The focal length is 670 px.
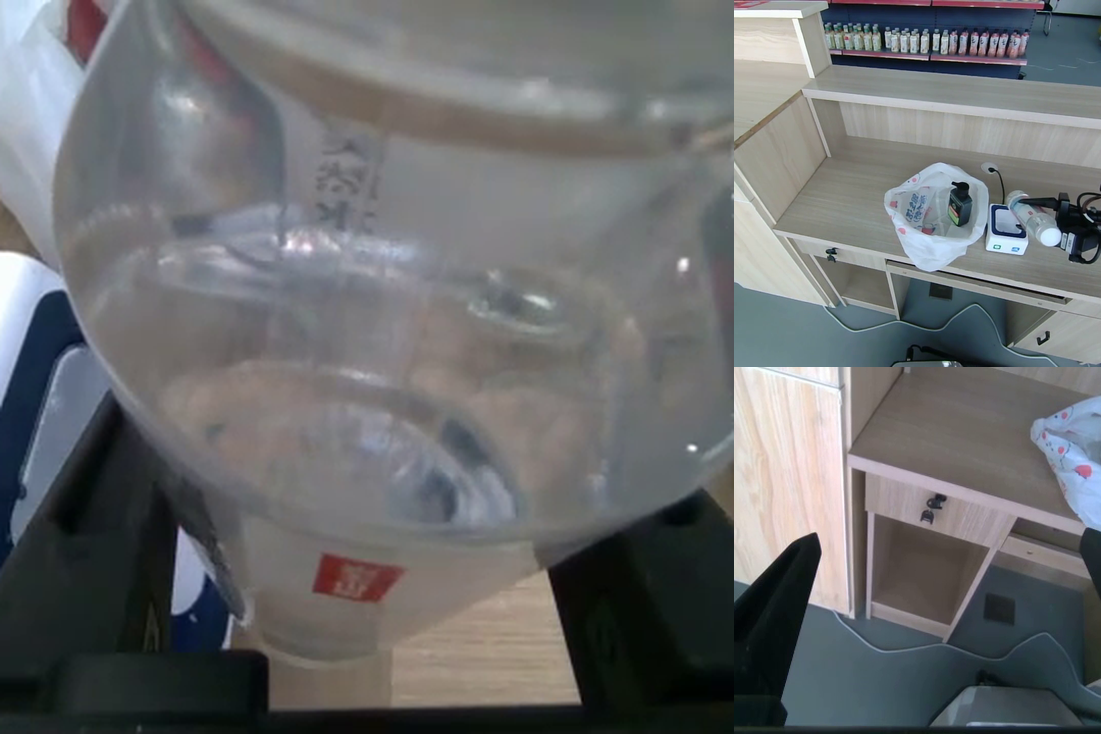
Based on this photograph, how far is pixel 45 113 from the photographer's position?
0.562 ft

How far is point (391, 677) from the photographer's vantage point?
1.406 feet

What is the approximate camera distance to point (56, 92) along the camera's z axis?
0.564 feet

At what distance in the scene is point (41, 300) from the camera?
6.56 inches

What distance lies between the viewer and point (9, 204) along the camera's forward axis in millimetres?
212

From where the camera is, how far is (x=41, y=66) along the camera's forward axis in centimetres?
17.0

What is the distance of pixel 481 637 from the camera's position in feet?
1.412

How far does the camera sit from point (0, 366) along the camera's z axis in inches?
6.01

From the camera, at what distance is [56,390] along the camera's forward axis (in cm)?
16.5
